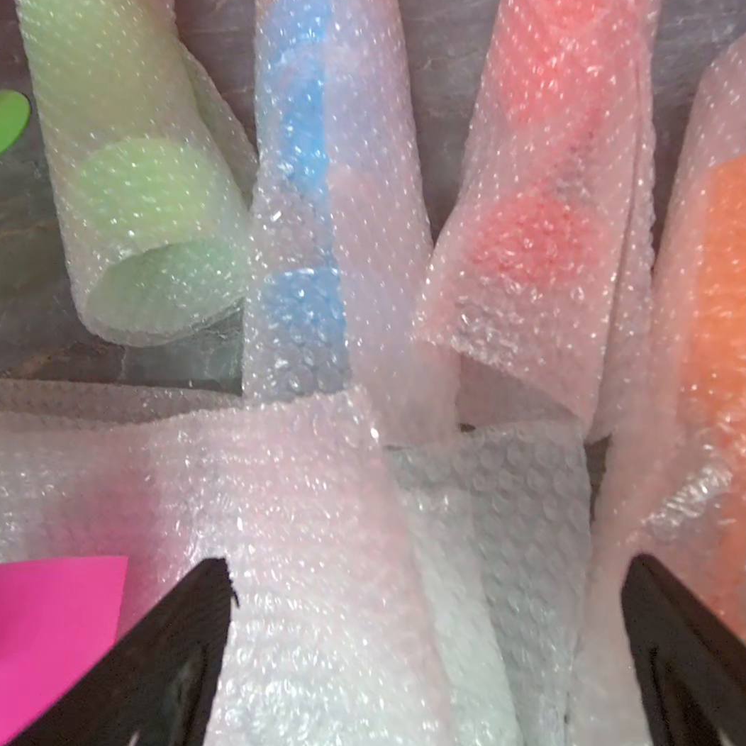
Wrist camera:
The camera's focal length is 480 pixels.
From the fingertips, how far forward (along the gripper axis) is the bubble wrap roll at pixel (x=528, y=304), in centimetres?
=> 9.5
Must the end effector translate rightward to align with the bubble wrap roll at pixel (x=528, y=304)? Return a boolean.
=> true
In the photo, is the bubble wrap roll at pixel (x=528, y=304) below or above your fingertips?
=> above
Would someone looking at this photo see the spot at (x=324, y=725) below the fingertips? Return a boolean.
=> true
